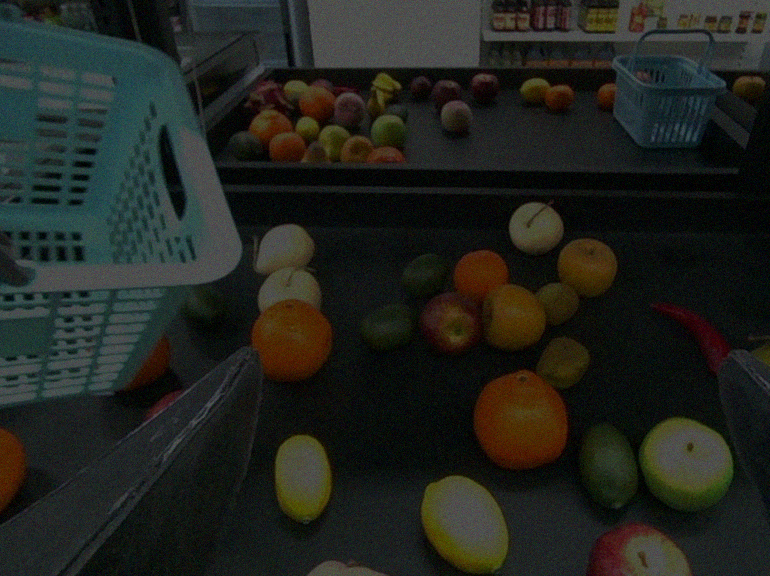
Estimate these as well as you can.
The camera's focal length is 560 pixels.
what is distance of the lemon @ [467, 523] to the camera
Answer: 488 mm
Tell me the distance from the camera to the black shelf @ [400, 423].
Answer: 629 mm
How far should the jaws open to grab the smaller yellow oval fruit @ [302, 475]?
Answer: 56 mm
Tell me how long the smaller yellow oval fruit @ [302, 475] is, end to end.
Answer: 84 mm
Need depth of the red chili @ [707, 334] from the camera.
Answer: 710 mm
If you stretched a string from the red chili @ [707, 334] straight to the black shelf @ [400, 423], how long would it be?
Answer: 402 mm
